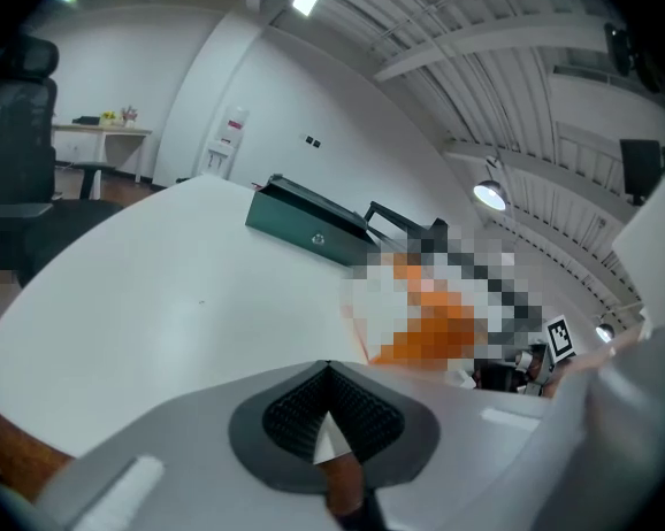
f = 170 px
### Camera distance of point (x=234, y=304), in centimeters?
Roughly 12.9 cm

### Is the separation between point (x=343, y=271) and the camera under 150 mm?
No

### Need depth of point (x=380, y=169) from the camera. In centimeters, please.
Roughly 262.8 cm

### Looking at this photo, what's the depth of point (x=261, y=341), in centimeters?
Roughly 11.4 cm

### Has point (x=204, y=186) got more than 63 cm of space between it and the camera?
No

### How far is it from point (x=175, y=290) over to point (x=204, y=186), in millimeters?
Roughly 334 mm

